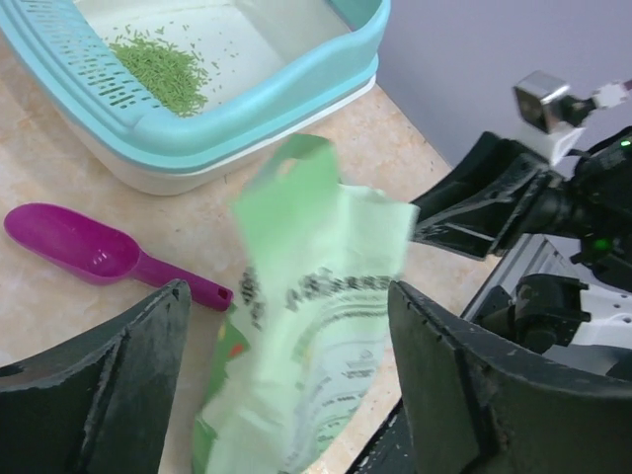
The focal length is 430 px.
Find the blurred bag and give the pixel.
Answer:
(327, 297)

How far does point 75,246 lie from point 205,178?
0.518 ft

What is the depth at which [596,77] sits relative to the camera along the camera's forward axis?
26.79 inches

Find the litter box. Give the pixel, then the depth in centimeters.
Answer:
[258, 122], 47.4 centimeters

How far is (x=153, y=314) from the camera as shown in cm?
11.1

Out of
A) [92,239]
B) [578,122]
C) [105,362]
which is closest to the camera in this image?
[105,362]

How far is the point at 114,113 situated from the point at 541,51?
0.67 m

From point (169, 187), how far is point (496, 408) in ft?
1.47

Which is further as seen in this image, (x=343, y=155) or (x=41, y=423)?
(x=343, y=155)

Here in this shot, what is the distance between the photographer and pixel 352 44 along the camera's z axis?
533 millimetres

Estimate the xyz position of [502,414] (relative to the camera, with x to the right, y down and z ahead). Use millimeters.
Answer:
(32, 30, 75)

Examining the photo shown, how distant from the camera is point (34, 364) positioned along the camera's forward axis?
0.07m

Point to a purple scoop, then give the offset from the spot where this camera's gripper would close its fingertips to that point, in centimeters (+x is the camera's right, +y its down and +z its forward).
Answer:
(90, 252), offset (-21.9, -0.4, 26.7)

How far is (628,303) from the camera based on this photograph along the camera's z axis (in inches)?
20.67

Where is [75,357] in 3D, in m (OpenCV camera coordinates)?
(-0.046, 0.023, 0.078)

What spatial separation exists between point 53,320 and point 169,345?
1.117 feet

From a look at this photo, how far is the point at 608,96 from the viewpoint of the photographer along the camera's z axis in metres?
0.33

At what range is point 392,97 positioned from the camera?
0.88 metres

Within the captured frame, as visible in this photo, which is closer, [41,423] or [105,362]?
[41,423]

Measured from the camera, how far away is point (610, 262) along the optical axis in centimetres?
42.6
